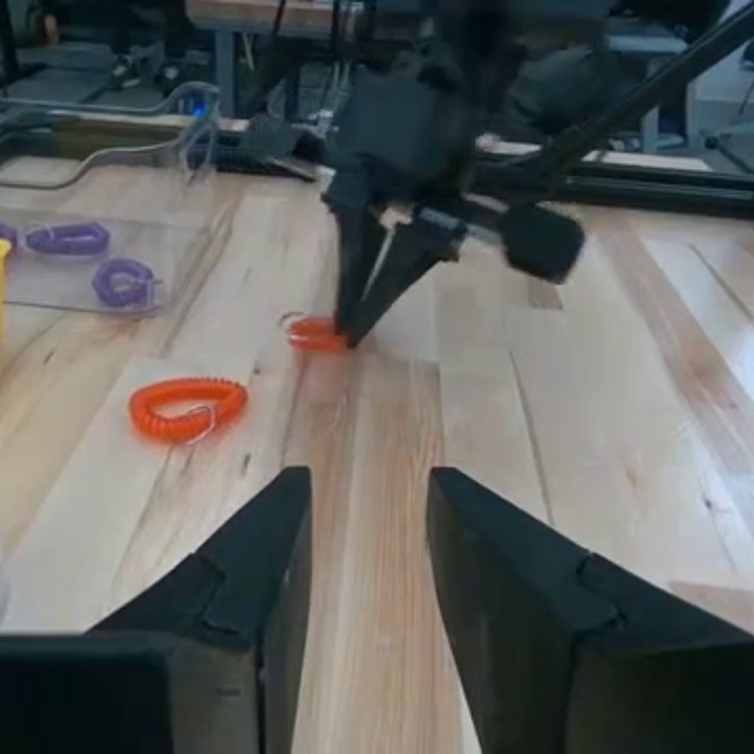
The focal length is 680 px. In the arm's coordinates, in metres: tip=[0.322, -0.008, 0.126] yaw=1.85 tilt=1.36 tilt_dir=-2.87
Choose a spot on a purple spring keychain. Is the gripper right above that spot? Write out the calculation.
Purple spring keychain: pixel (124, 279)
Going straight down, the gripper lands: below the image
Offset right in the image ≈ -0.132 m
Offset up in the image ≈ 0.324 m
Image right, in the arm's axes = (cos(yaw), sin(yaw)) = (cos(1.85), sin(1.85)) = (-0.276, 0.961)
Image up, in the arm's axes = (-sin(yaw), cos(yaw)) = (-0.961, -0.276)
Move = offset right × image right + offset up × image up = -0.132 × (-0.276, 0.961) + 0.324 × (-0.961, -0.276) = (-0.275, -0.216) m
New position = tip + move = (0.322, -0.008) + (-0.275, -0.216) = (0.047, -0.224) m
Length of the move = √((-0.275)² + (-0.216)²) = 0.350 m
Lined up (within 0.02 m)? 0.350 ≥ 0.02, so no
